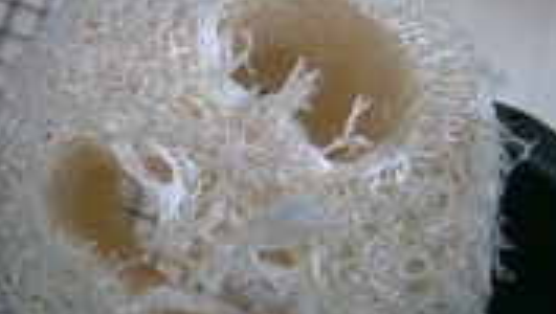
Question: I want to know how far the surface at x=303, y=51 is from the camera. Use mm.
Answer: approximately 84 mm

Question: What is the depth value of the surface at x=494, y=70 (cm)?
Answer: approximately 29.4 cm

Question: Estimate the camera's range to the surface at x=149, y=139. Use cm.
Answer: approximately 7.1 cm

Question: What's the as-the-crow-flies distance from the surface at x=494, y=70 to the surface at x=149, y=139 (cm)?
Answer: approximately 24.6 cm

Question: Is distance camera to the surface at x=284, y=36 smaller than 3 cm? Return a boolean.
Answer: false

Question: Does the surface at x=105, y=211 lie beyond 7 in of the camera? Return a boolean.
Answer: false

